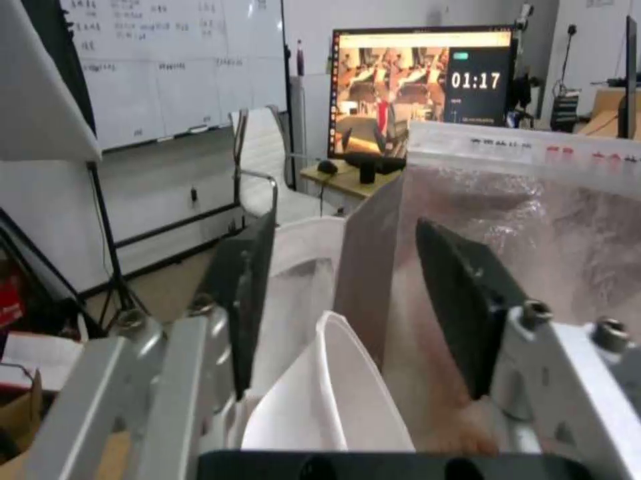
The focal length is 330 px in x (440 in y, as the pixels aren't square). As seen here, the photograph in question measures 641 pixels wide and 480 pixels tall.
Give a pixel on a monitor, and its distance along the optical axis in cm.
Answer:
[420,87], 118.3 cm

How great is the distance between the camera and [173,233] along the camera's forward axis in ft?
8.969

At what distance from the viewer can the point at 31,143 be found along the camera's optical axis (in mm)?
1280

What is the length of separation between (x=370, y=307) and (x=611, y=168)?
0.763 ft

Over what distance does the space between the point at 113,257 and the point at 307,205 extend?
1.217 m

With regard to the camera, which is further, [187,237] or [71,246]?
[187,237]

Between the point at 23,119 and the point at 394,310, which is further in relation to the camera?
the point at 23,119

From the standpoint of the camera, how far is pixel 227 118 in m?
2.760

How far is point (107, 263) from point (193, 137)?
1012 millimetres

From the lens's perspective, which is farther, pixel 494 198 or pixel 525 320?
pixel 494 198

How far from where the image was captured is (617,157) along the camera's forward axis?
26.5 centimetres

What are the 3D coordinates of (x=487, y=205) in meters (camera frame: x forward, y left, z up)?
(0.335, -0.174, 0.028)

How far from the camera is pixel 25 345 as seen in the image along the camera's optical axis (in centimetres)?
137.7

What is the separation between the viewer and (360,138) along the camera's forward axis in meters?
1.276

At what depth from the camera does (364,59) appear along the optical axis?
4.093 ft

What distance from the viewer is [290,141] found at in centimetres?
330.0

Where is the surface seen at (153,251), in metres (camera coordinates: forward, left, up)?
(2.645, 1.359, -0.063)

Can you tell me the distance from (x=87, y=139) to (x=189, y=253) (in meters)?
1.689

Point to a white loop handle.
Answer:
(327, 394)
